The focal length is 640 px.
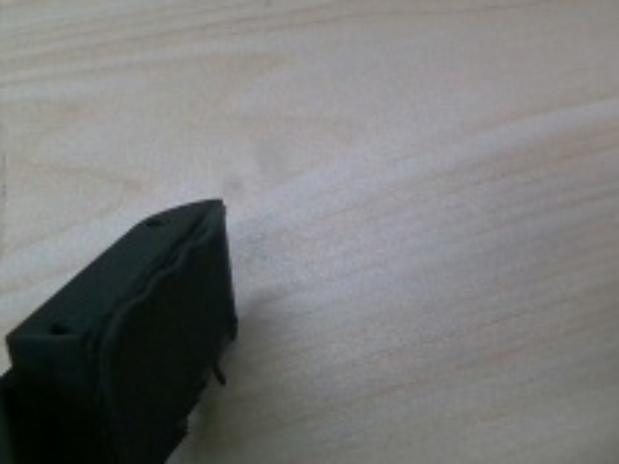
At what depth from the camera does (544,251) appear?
105mm

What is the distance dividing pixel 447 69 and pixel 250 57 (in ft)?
0.132

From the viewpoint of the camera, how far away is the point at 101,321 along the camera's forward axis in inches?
2.61

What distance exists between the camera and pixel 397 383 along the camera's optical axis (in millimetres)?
99

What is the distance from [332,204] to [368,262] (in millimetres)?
13

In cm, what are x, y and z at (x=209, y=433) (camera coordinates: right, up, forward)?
(-1.4, -3.0, 10.1)

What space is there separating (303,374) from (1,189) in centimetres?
6.7

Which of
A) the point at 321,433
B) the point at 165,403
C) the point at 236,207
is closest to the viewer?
the point at 165,403

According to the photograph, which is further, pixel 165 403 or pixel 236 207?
pixel 236 207

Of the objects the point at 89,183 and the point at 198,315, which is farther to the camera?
the point at 89,183

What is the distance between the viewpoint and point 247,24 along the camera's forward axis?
0.138m

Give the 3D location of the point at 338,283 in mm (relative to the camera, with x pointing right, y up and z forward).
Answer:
(5, -9, 108)

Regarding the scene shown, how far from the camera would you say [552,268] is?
0.103 metres

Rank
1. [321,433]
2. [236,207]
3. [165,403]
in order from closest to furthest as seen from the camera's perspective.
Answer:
[165,403]
[321,433]
[236,207]

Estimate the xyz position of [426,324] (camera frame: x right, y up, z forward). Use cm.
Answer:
(1.9, -1.5, 10.3)

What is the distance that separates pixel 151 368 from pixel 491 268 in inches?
2.27

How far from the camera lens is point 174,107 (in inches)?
5.14

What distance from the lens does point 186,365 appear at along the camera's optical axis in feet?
0.263

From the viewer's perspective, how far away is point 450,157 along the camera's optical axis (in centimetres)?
11.6

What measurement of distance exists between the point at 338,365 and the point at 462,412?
0.81 inches

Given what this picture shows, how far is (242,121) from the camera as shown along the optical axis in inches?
4.99

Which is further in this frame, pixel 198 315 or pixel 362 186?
pixel 362 186
